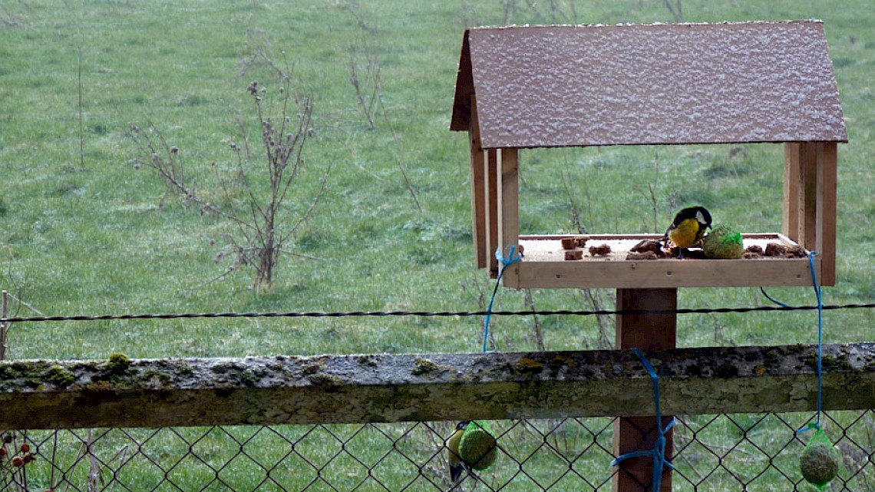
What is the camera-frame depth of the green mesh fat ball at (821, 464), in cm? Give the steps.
Edges: (821, 428), (821, 491)
Real size across the line of sight ≈ 9.9 cm
Apparent size = 491 - 428 = 63 px
Focal length ≈ 3060 px
Distance = focal length × real size / apparent size = 3060 × 9.9 / 63 = 480.9 cm
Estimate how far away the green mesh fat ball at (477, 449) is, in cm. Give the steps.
Edges: (476, 421), (476, 471)
Real size across the line of sight ≈ 7.7 cm
Apparent size = 471 - 421 = 50 px
Distance = focal length × real size / apparent size = 3060 × 7.7 / 50 = 471.2 cm
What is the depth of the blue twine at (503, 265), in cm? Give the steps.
Edges: (519, 251), (482, 352)
Real size across the line of sight ≈ 17.4 cm
Apparent size = √((519 - 482)² + (352 - 251)²) = 108 px
Distance = focal length × real size / apparent size = 3060 × 17.4 / 108 = 493.0 cm
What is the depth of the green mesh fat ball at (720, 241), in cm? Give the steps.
Edges: (701, 246), (744, 246)
Real size across the line of sight ≈ 7.0 cm
Apparent size = 744 - 701 = 43 px
Distance = focal length × real size / apparent size = 3060 × 7.0 / 43 = 498.1 cm
